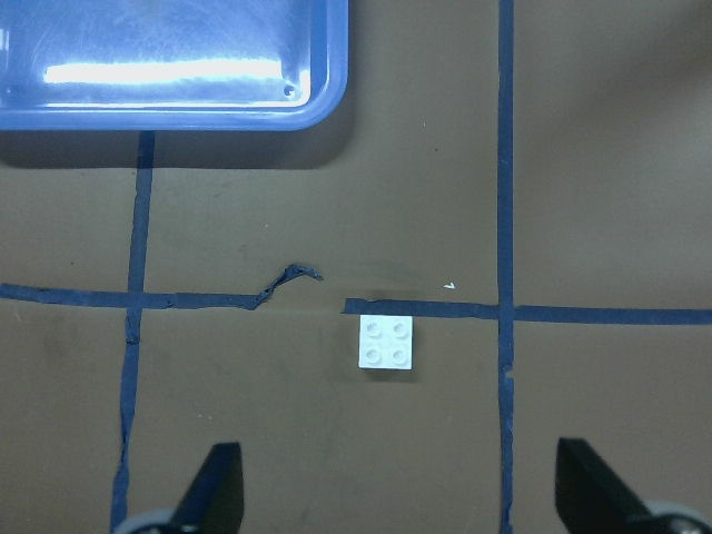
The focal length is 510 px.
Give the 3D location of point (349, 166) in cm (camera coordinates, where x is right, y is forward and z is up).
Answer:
(-0.8, 33.8, 6.4)

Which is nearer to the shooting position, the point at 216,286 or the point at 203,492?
the point at 203,492

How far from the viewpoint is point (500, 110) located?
34.3 centimetres

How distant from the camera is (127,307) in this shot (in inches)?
12.88

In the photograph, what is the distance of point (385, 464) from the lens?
1.046 feet

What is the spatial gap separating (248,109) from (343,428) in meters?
0.21

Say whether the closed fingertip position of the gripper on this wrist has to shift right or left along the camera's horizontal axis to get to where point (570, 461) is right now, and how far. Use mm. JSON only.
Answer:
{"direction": "right", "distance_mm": 44}

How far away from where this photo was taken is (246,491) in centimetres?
31.6

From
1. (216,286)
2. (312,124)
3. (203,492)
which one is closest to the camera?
(203,492)

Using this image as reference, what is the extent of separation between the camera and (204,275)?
1.082 feet

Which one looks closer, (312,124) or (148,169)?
(312,124)

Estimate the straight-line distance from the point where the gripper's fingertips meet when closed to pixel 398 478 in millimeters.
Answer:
175

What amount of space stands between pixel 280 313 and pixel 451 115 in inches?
6.77

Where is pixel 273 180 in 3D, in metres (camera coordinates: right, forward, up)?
(-0.059, 0.336, 0.054)

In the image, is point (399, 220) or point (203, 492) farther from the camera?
point (399, 220)

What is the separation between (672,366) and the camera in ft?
1.07

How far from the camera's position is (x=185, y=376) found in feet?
1.06

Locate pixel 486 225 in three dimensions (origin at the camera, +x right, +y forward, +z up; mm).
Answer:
(81, 335, 25)

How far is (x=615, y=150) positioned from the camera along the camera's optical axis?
13.43 inches

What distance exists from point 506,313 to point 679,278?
0.12 meters

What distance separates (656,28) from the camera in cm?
35.0

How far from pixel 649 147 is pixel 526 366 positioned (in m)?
0.17

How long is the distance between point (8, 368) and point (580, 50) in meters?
0.43

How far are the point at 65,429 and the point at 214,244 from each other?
14.7 cm

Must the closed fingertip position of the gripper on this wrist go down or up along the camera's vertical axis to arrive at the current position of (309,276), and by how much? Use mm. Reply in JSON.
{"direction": "up", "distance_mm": 52}

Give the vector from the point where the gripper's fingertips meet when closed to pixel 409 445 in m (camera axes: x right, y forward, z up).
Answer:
(0.019, 0.161, -0.053)

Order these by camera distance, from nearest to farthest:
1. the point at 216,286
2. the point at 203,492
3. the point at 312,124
the point at 203,492 → the point at 312,124 → the point at 216,286
